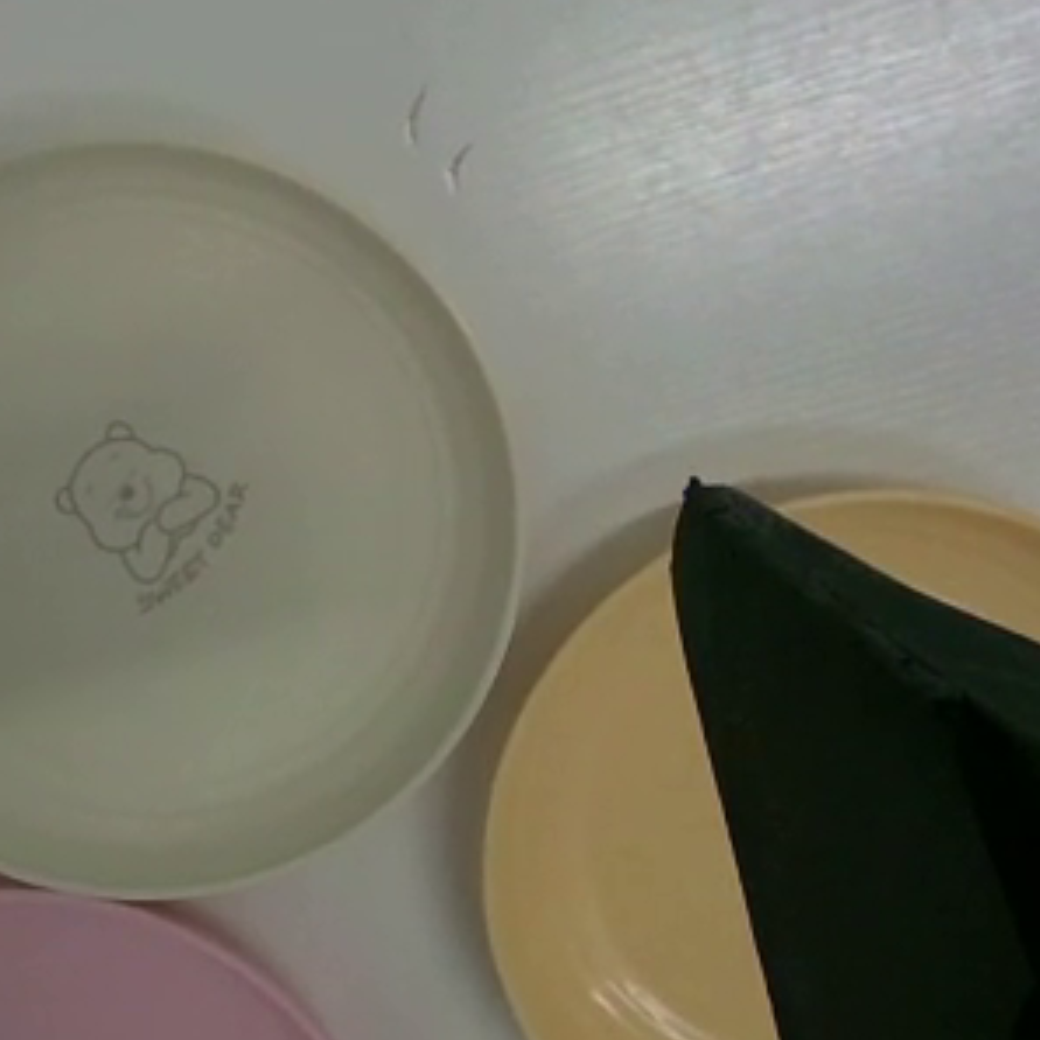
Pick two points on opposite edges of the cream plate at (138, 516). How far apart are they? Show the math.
Physical size ≈ 19.9 cm
Opposite edges: (46, 156), (252, 876)
Size in pixels = √((252 - 46)² + (876 - 156)²) = 749 px
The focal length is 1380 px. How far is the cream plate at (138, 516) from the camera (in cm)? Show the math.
Depth = focal length × physical size / size in pixels = 1380 × 19.9 / 749 = 36.7 cm
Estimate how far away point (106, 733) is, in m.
0.372
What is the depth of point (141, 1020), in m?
0.382
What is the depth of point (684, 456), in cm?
36.5
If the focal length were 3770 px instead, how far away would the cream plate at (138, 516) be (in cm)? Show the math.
Depth = focal length × physical size / size in pixels = 3770 × 19.9 / 749 = 100.2 cm
